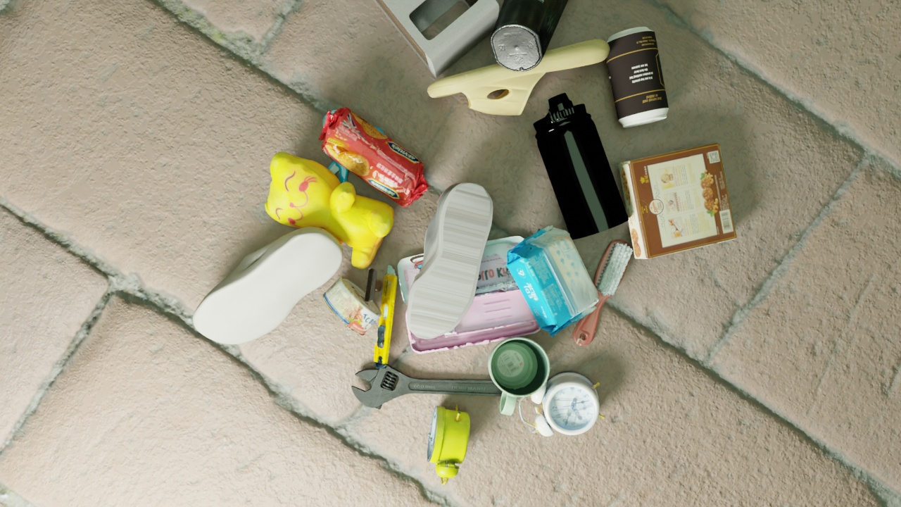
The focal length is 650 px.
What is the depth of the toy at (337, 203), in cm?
94.1
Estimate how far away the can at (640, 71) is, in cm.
92.4
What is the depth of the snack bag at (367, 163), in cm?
94.0
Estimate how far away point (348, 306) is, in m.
0.94
